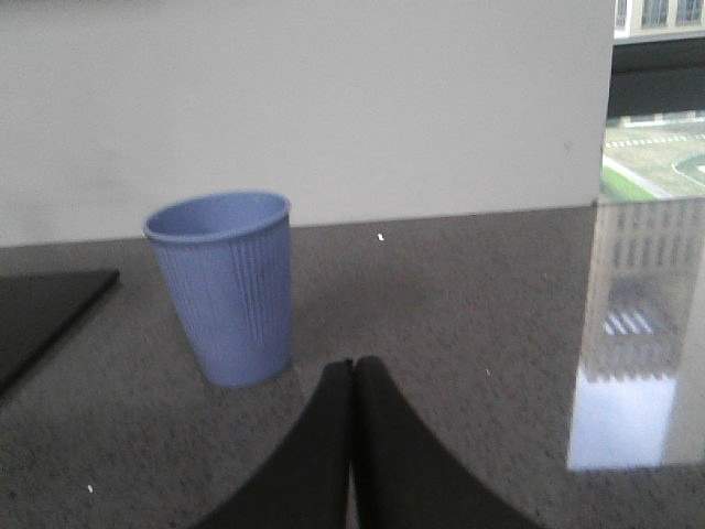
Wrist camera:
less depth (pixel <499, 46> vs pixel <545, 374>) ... pixel <545, 374>
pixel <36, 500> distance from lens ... 263 millimetres
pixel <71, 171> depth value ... 580 millimetres
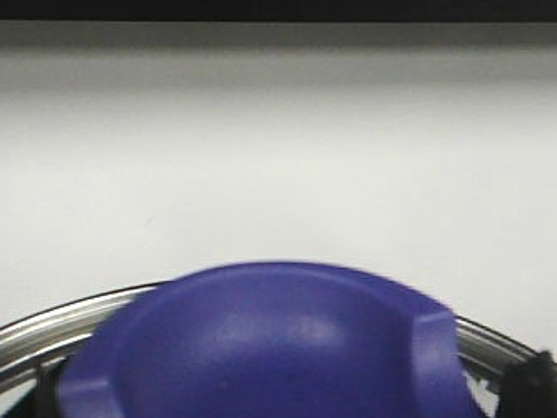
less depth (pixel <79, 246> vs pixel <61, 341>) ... pixel <61, 341>
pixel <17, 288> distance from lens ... 404 millimetres
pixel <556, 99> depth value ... 453 millimetres
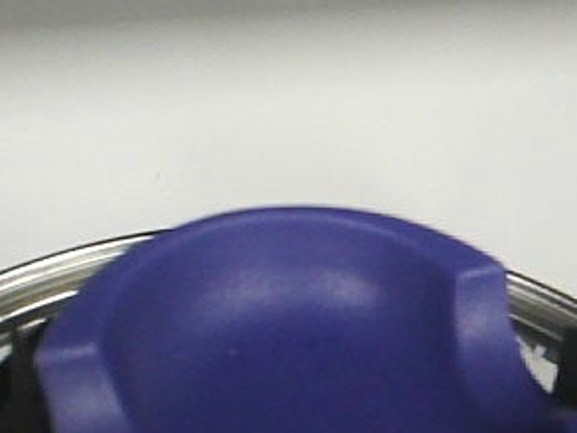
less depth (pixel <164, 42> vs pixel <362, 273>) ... pixel <362, 273>
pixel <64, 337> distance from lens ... 105 millimetres
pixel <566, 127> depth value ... 465 millimetres
